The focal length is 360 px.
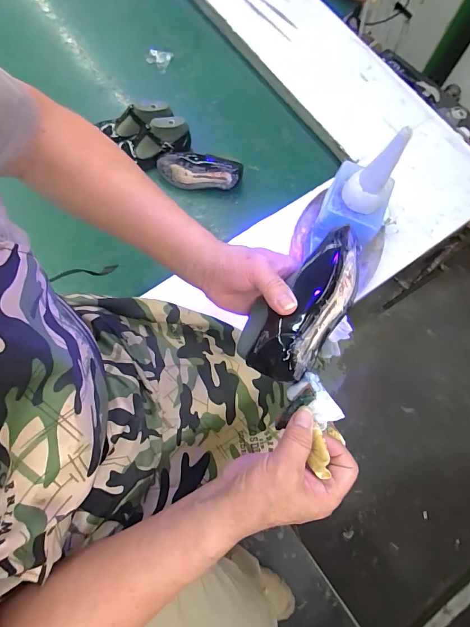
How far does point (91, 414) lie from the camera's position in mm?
301

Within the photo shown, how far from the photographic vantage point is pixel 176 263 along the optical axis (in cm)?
39.7

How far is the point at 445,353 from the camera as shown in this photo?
1490 millimetres

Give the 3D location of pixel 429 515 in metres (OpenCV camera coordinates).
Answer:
(0.703, 0.736, 1.268)

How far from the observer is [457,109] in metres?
1.03

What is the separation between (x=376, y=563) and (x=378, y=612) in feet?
0.46

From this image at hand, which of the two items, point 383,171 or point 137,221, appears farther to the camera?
point 383,171

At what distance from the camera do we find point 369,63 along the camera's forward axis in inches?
35.47

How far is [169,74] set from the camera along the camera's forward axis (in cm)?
93.3

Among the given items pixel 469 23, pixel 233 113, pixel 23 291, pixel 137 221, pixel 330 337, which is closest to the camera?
pixel 23 291

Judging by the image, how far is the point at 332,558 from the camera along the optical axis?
1.23m

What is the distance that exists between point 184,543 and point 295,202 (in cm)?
66.1

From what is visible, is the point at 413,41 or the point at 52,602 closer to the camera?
the point at 52,602

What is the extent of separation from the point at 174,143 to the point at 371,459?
1.27 metres

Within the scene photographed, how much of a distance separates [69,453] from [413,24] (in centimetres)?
194.1

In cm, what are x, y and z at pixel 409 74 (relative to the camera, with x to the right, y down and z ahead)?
(50.5, -68.9, 108.0)

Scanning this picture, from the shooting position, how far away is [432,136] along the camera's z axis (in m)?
0.83

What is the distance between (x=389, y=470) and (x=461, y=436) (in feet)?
1.05

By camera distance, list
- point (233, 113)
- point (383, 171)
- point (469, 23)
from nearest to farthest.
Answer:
point (383, 171) → point (233, 113) → point (469, 23)

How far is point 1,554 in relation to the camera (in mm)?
217

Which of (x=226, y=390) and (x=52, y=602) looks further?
(x=226, y=390)

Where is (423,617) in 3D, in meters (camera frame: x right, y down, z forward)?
(0.599, 0.970, 1.096)

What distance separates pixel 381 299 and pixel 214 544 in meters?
1.44
